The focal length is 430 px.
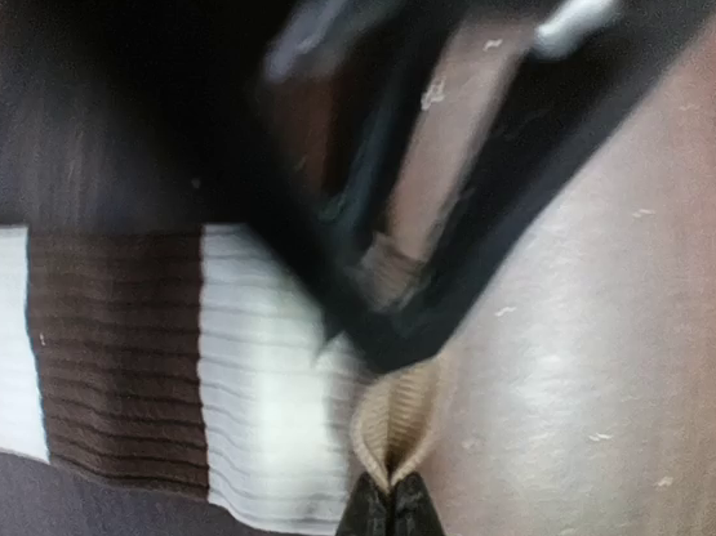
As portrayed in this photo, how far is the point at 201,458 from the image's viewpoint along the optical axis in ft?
0.362

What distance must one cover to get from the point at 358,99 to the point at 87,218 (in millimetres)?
88

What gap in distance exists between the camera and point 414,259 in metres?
0.107

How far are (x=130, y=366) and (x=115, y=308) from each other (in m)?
0.017

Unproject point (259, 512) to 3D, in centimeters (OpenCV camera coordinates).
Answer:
(-2.8, 6.7, 10.6)

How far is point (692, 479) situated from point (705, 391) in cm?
3.1

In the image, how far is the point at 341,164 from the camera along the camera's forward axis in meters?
0.110

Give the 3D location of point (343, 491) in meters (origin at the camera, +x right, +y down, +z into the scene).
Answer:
(-0.004, 0.059, 0.105)

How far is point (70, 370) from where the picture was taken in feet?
0.373

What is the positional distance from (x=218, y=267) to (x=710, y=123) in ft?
0.510

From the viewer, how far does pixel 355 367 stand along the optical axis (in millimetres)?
107

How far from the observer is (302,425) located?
10.6 centimetres

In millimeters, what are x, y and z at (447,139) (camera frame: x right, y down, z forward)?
(23, -33, 107)

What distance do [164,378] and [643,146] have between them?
0.152 metres

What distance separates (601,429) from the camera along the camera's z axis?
10.3 centimetres

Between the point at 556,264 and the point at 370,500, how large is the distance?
0.073 m

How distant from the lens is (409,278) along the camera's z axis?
0.353ft

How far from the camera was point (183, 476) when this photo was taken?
0.111 meters
